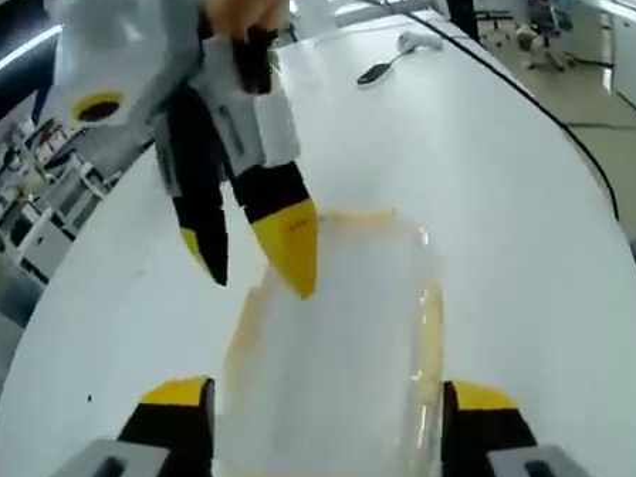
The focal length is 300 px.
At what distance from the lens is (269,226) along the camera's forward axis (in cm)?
13.8

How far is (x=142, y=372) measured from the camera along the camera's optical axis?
10.75 inches

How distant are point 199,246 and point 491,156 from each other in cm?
31.5

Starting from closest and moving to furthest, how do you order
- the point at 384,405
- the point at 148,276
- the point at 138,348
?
the point at 384,405 → the point at 138,348 → the point at 148,276

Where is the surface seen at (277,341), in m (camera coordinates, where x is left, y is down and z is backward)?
(0.035, 0.088, -0.245)

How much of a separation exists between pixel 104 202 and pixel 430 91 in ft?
3.34

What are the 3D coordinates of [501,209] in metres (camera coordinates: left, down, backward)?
(-0.174, -0.028, -0.245)

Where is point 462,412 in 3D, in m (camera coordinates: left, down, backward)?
(-0.048, 0.058, -0.079)

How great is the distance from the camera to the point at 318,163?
0.41m

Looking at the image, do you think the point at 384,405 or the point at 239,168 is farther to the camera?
the point at 384,405

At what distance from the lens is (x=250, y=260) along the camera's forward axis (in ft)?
1.08

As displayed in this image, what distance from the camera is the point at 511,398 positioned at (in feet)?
0.47

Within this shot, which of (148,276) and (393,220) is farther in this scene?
(148,276)

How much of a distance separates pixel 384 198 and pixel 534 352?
0.22 m

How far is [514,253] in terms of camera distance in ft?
0.69

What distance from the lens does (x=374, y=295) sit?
0.789ft

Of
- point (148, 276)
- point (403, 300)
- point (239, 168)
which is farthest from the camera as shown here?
point (148, 276)

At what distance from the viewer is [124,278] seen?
423 millimetres

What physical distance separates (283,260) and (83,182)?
3.16 meters

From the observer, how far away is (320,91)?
2.074 feet

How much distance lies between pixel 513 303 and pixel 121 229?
28.01 inches

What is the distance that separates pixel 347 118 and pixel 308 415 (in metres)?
0.45

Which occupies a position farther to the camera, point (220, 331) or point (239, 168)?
point (220, 331)
